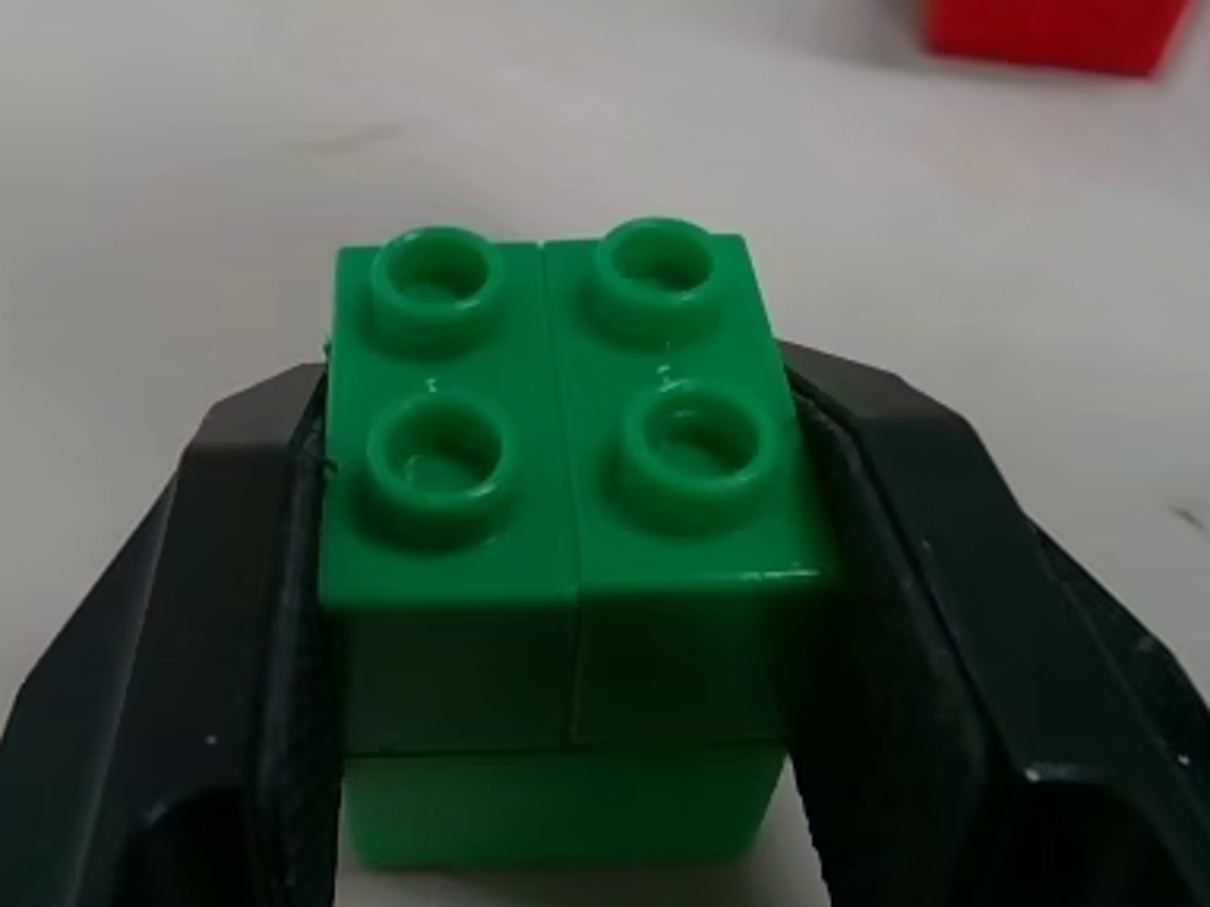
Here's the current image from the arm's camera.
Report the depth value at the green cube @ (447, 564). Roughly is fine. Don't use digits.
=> seven centimetres
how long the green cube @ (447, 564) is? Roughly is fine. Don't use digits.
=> four centimetres
